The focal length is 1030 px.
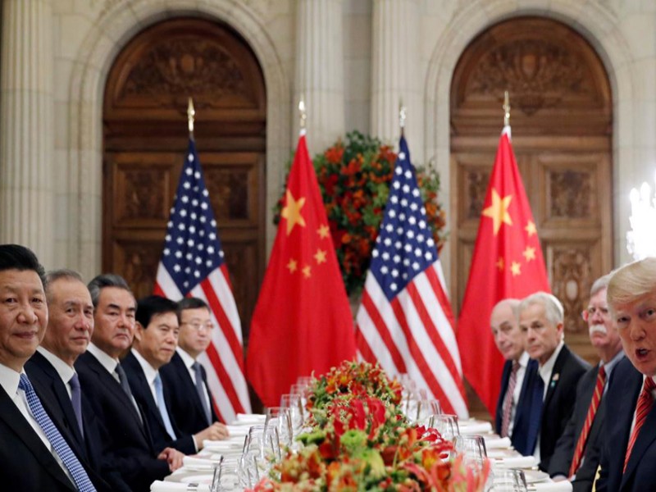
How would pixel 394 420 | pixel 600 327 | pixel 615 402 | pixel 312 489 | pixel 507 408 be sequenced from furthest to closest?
pixel 507 408
pixel 600 327
pixel 615 402
pixel 394 420
pixel 312 489

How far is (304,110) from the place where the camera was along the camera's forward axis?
29.3 feet

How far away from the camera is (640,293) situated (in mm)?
3122

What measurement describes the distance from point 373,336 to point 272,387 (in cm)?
93

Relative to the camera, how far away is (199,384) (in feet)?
23.0

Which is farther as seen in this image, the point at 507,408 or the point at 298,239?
the point at 298,239

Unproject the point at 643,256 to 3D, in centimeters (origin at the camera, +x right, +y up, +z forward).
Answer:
(203, -7, 663)

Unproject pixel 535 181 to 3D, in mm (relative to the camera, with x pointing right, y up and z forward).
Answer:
(1941, 601, 9591)

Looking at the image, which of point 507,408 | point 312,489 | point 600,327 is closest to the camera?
point 312,489

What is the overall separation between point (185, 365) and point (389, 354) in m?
1.97

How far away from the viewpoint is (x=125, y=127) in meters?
9.64

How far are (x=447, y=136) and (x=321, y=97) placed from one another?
1256mm

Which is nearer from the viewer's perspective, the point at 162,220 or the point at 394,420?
the point at 394,420

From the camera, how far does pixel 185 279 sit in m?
8.66

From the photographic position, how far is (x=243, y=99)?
9.63m

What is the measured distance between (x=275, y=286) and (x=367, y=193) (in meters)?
1.11

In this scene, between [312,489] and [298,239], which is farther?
[298,239]

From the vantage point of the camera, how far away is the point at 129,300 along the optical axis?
16.7 ft

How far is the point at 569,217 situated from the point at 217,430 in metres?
4.99

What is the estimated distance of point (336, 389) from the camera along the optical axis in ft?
17.4

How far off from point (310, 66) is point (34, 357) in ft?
17.9

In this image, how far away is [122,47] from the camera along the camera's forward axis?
9.62 metres

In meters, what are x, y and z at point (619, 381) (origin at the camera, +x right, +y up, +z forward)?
(1.01, -0.47, 3.55)
